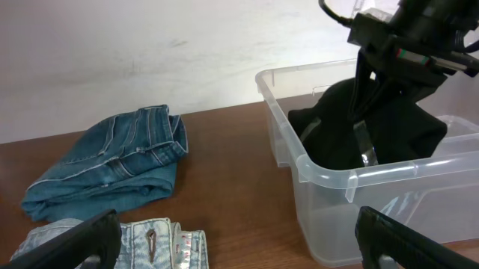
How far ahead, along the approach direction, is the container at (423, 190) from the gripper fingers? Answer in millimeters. Roughly 80 mm.
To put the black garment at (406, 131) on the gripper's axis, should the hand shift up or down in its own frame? The gripper should go down.
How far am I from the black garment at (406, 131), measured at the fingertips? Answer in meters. It's 0.205 m.
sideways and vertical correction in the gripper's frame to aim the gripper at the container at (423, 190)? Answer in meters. Aligning the claw with the container at (423, 190) in gripper coordinates takes 0.144 m right and 0.050 m down.
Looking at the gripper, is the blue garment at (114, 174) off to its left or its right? Going by the photo, left.
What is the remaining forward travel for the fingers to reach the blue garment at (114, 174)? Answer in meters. Roughly 0.211 m ahead of the tips.
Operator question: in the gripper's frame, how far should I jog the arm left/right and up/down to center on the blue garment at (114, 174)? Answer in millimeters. The gripper should go 178 mm left and 128 mm down.
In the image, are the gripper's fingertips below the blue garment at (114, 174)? Yes.
